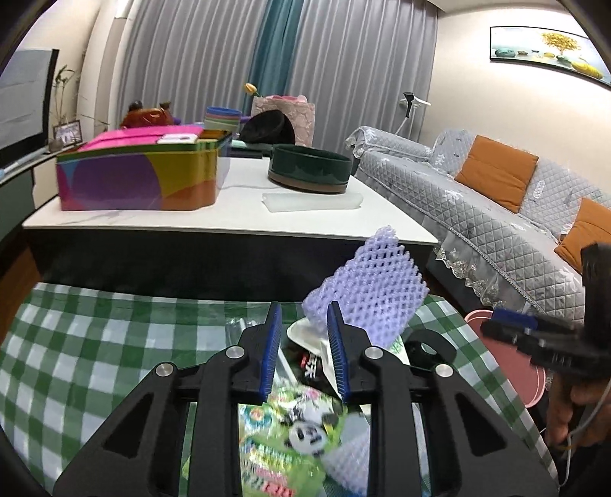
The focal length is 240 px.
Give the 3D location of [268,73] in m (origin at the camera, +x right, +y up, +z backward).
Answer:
(-0.297, 1.389, -1.465)

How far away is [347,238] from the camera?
0.249 m

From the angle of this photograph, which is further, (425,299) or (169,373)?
(425,299)

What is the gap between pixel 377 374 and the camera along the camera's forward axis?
0.068 meters

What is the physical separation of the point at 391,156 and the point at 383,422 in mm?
1702

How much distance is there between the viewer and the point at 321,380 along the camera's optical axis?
0.597ft

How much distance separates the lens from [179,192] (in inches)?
8.59

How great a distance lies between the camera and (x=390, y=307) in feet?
0.717

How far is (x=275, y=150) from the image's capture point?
35.0 centimetres

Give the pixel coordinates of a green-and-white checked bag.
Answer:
(96,344)

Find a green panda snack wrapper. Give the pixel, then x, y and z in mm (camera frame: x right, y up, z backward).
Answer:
(302, 428), at (-3, -138, -142)

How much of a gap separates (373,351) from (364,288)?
5.51 inches

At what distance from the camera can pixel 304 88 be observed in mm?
1672

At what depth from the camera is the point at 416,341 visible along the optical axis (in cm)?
21.6

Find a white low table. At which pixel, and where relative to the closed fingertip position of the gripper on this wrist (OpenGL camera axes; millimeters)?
[237, 226], offset (-66, 57, -91)

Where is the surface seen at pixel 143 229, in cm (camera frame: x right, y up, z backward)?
(-16.1, 2.0, -19.2)

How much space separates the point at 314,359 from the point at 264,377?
0.137 m

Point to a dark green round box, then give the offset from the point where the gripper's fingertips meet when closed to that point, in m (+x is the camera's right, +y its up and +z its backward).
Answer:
(309,168), offset (0.006, 0.155, -0.208)

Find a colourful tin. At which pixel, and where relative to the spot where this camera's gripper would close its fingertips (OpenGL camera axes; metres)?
(138, 176), offset (-0.178, 0.112, -0.064)

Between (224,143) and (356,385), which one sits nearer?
(356,385)

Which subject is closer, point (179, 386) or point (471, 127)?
point (179, 386)

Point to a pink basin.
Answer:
(508, 367)

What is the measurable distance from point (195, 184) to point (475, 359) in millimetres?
410
